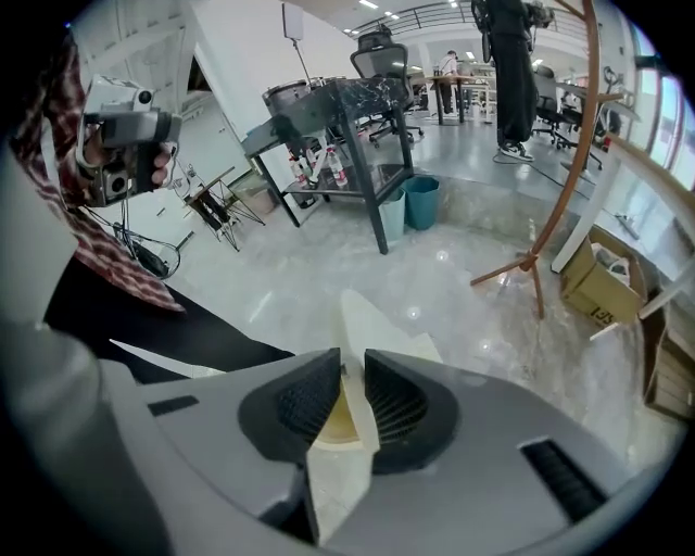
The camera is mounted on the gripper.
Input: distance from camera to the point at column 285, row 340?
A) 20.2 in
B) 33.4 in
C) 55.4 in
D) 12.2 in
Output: B)
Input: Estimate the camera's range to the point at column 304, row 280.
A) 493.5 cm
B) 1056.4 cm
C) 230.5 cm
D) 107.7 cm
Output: D)
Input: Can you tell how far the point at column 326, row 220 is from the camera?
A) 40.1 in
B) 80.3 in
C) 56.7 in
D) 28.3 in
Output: C)
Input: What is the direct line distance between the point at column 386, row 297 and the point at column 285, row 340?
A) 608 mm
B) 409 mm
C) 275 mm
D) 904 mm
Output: A)
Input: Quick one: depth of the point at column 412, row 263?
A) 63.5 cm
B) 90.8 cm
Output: B)
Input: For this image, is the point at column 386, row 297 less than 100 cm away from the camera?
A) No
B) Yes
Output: B)
